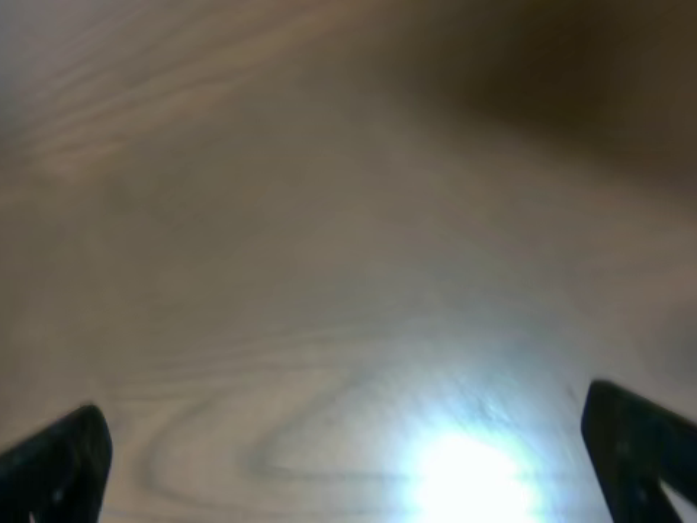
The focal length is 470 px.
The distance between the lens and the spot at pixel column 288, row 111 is 27 centimeters.
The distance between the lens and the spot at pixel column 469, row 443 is 24 centimeters.
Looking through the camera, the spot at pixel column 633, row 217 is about 21 centimeters away.
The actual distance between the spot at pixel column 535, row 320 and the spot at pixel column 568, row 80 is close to 11 centimeters.
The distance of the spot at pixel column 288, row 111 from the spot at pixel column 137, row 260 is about 15 centimeters.
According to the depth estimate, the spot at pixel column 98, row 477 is 9 centimeters from the camera.
